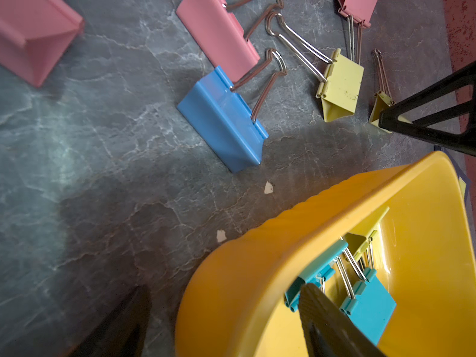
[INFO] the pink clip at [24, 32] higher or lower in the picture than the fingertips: higher
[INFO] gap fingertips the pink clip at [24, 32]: 11.9 cm
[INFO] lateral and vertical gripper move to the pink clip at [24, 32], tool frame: left by 6.5 cm; up by 9.8 cm
